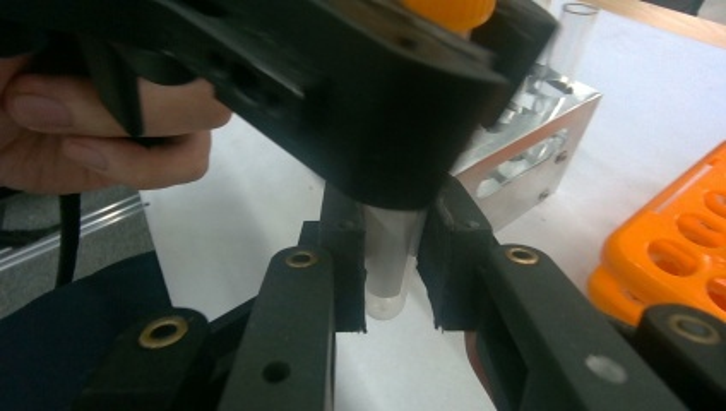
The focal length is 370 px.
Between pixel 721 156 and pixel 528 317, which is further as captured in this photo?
pixel 721 156

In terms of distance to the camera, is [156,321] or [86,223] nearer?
[156,321]

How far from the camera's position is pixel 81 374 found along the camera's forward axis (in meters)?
0.225

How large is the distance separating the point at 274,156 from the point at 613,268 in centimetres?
22.5

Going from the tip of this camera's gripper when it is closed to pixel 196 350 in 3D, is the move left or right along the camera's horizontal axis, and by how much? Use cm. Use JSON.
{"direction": "left", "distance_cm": 3.7}

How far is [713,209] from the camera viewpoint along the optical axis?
171mm

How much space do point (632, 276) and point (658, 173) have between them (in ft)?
0.462

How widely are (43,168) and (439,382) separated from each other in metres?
0.179

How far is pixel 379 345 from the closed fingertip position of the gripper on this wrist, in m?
0.097

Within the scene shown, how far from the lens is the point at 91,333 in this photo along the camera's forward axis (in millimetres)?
242

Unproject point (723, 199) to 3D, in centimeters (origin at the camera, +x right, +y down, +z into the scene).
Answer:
(16.7, -0.3, 17.1)

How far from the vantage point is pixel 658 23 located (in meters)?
0.420

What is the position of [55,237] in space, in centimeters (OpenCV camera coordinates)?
(-92.3, 9.7, 111.0)

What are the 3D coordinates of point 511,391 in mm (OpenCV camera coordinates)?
(30, 38, 75)

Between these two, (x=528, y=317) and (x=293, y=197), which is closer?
(x=528, y=317)

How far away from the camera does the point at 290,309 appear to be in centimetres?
6.8

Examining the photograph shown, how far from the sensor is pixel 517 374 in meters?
0.075

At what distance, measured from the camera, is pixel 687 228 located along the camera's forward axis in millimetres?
163

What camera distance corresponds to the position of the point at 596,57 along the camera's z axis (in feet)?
1.135

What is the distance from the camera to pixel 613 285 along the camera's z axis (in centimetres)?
16.7

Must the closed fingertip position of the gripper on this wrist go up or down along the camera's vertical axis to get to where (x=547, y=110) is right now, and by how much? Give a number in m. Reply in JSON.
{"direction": "up", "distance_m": 0.053}

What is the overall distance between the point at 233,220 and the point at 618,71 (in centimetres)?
34.8

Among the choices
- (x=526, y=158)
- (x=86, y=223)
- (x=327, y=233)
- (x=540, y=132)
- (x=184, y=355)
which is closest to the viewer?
(x=184, y=355)

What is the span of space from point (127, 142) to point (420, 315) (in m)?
0.151

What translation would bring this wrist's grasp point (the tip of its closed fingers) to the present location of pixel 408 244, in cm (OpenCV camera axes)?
(0.4, 0.4, -1.0)

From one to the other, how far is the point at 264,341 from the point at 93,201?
4.604 ft

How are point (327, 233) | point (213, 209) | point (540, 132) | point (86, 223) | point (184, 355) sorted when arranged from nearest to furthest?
point (184, 355) → point (327, 233) → point (540, 132) → point (213, 209) → point (86, 223)
